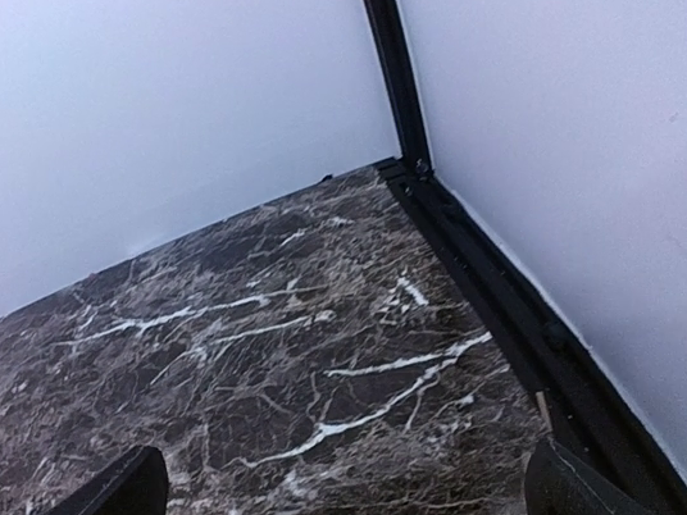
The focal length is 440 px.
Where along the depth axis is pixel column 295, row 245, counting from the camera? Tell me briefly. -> Around 433 mm.
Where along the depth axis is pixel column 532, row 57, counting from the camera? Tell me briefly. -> Around 237 mm.
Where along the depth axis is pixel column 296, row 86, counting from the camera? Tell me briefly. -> Around 487 mm.
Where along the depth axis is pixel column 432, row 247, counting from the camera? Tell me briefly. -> Around 375 mm.
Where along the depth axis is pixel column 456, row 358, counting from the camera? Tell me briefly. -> Around 280 mm.
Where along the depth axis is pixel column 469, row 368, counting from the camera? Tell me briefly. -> Around 271 mm.
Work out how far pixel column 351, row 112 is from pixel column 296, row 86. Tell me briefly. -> Best guess: 76 mm.
